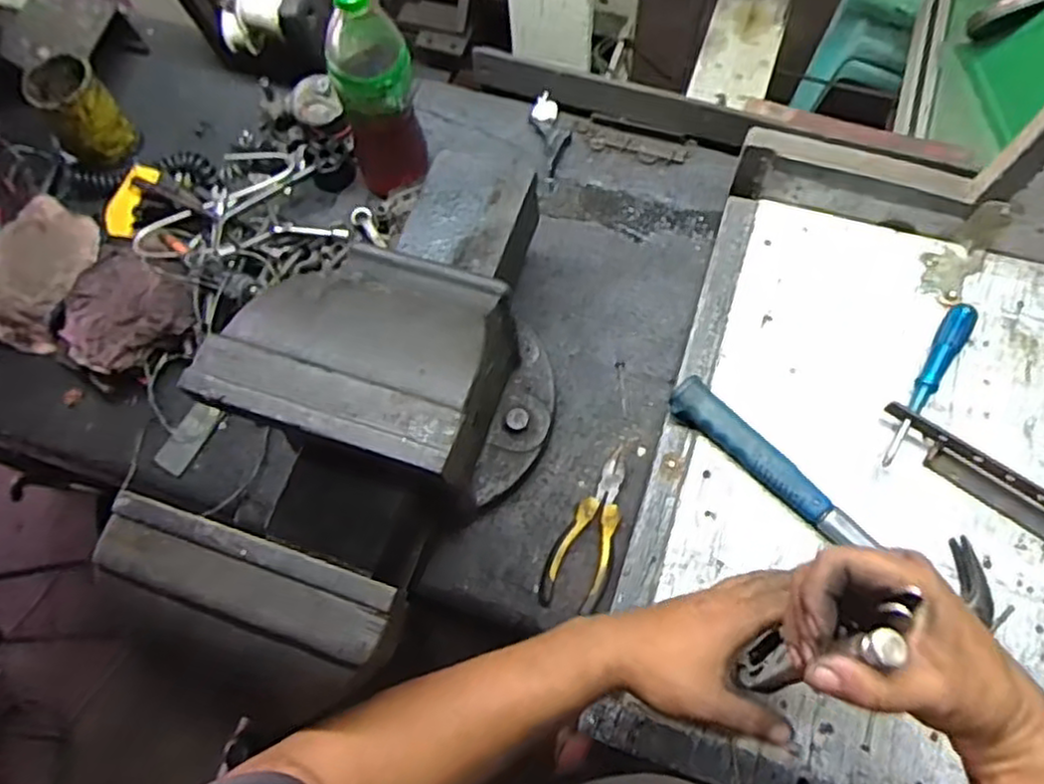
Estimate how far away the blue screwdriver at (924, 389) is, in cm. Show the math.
Opposite edges: (968, 304), (886, 467)
Physical size across the view ≈ 17.6 cm
Apparent size = √((968 - 886)² + (467 - 304)²) = 182 px
Focal length ≈ 720 px
Depth = focal length · physical size / apparent size = 720 · 17.6 / 182 = 69.6 cm
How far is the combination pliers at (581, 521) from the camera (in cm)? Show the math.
Opposite edges: (622, 447), (540, 605)
Physical size across the view ≈ 17.3 cm
Apparent size = √((622 - 540)² + (605 - 447)²) = 178 px
Depth = focal length · physical size / apparent size = 720 · 17.3 / 178 = 70.0 cm
